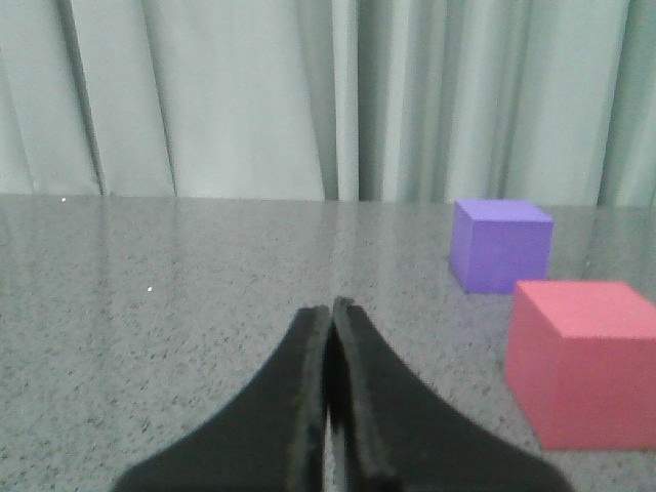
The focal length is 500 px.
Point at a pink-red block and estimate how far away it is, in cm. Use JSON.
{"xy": [581, 337], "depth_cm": 22.5}
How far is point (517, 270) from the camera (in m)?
0.393
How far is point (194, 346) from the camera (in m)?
0.320
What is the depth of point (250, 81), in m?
0.618
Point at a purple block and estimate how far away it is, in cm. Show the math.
Location: (502, 236)
Opposite edges: (451, 246), (549, 246)
Span in the image = 549 - 451 = 98 px
True span ≈ 7.9 cm
Depth = focal length · true span / span in the image = 500 · 7.9 / 98 = 40.3 cm
